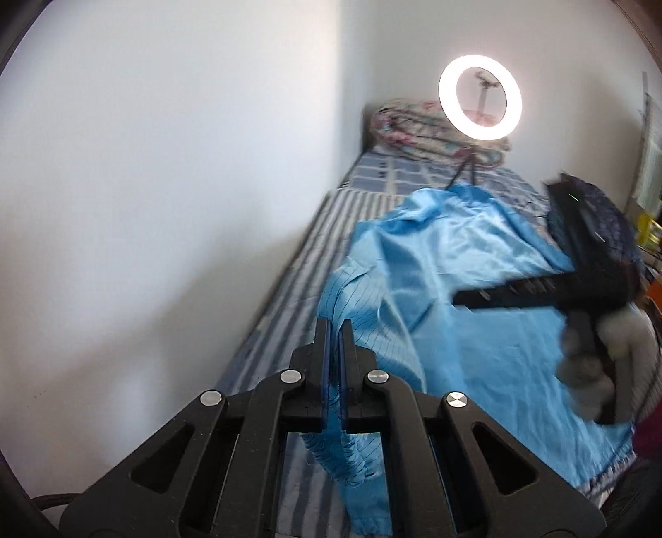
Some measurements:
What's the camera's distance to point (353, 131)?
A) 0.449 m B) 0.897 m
B)
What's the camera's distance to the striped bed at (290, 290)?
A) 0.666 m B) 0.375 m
B)
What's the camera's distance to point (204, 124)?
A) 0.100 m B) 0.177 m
B)
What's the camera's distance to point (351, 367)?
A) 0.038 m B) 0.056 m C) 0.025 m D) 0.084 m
D)
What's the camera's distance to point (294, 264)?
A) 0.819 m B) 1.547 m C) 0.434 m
C)
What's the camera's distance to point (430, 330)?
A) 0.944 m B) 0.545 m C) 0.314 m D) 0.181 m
C)
